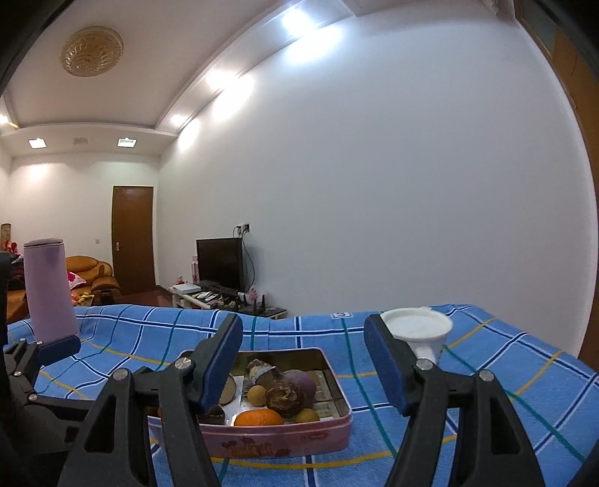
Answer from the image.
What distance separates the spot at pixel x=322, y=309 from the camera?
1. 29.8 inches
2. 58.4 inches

2.

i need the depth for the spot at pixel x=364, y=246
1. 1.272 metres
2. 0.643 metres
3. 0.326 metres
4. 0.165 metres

1.

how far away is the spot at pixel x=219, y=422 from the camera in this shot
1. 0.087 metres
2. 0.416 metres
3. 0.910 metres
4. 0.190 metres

4.

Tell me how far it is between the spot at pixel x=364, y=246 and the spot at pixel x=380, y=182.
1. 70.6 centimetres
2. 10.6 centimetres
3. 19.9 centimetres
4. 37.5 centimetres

4.

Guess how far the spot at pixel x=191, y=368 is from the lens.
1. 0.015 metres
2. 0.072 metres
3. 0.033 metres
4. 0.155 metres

2.

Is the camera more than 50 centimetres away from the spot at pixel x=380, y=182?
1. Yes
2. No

1.

